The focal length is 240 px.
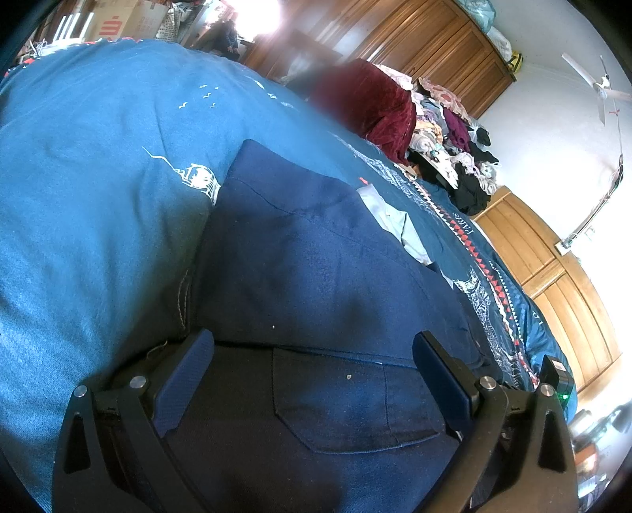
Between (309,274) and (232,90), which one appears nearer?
(309,274)

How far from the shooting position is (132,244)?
0.10 meters

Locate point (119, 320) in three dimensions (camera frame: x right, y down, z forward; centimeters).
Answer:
(-8.4, 2.5, 7.7)

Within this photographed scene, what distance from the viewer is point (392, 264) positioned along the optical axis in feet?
0.72

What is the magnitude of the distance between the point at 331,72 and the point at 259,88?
0.96 metres

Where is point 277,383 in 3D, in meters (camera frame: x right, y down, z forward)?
(-0.018, 0.057, 0.103)

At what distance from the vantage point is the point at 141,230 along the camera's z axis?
106 millimetres

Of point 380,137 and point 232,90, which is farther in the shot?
point 380,137

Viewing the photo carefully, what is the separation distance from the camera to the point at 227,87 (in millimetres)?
327

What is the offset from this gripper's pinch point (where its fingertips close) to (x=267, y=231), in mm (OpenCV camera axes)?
(-32, -57, 33)

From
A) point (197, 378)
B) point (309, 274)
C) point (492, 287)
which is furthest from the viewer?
point (492, 287)

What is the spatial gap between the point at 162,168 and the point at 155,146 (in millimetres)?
29

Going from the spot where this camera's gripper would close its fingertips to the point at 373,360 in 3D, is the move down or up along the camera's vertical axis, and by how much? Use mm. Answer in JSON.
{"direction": "down", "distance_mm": 28}

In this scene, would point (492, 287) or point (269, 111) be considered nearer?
point (269, 111)

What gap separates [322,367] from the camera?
0.12 meters

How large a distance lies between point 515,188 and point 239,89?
180.6 cm

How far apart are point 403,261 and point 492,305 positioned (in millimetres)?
499

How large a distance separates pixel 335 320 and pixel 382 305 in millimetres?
52

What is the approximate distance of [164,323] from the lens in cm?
9.4

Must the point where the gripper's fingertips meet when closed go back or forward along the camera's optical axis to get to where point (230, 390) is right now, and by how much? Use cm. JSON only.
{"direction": "back", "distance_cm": 3.8}

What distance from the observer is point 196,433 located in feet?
0.23

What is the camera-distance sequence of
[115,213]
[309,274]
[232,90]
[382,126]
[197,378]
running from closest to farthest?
1. [197,378]
2. [115,213]
3. [309,274]
4. [232,90]
5. [382,126]

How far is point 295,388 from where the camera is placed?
0.346 ft

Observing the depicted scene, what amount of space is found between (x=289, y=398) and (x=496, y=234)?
1639 mm

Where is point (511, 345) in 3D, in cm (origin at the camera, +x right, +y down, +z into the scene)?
(50.3, 21.2, 43.6)

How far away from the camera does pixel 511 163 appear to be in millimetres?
1269

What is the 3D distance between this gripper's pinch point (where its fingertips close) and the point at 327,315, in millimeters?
16
